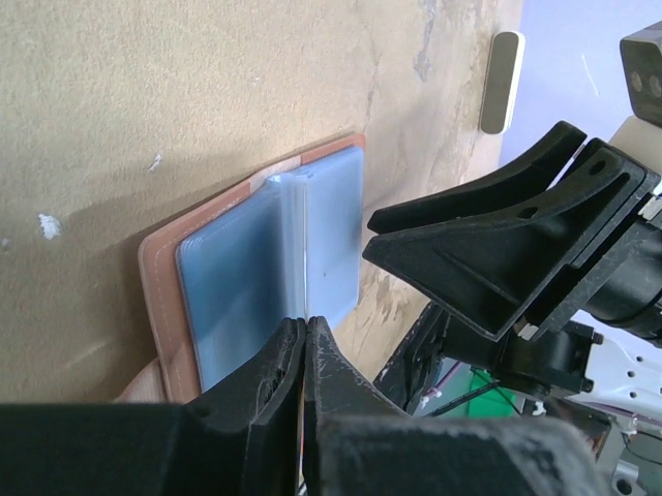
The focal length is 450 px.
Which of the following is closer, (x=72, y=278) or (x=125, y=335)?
(x=72, y=278)

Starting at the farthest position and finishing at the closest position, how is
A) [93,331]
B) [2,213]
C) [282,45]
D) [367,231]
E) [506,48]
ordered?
[506,48] → [367,231] → [282,45] → [93,331] → [2,213]

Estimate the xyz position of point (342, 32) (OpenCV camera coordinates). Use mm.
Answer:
(6, -104, 215)

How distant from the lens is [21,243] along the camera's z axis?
109mm

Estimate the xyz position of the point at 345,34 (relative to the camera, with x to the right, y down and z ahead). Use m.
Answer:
(0.007, -0.104, 0.218)

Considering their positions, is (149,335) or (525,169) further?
(525,169)

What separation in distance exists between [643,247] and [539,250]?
0.161ft

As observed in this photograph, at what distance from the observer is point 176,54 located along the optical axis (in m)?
0.14

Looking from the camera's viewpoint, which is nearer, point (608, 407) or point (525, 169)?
point (525, 169)

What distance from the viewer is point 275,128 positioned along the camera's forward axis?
0.613 feet

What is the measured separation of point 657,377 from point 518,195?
29.2 cm

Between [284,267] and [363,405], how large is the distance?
0.418ft

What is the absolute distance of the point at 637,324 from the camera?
0.22 m

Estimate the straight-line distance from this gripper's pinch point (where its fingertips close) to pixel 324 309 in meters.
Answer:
0.09

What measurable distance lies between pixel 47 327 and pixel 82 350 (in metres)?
0.01

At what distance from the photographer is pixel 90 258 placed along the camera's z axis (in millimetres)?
127

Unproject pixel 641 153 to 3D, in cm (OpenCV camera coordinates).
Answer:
(14.7, -4.5, 20.9)

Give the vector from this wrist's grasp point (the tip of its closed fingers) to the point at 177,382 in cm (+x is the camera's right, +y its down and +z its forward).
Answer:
(-4.5, 2.0, 0.5)

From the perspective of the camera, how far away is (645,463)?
0.79 metres

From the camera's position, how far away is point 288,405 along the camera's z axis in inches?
3.24

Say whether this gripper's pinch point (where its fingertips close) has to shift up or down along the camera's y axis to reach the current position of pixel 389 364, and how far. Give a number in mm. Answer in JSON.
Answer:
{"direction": "down", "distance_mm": 78}

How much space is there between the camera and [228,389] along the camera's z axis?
0.08 metres

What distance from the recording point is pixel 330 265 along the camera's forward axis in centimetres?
22.9

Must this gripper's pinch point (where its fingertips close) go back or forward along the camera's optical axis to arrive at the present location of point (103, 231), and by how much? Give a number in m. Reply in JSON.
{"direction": "back", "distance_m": 0.019}

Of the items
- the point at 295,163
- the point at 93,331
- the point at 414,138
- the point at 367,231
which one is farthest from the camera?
the point at 414,138

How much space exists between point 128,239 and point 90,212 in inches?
0.61

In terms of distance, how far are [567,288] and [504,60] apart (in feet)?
1.10
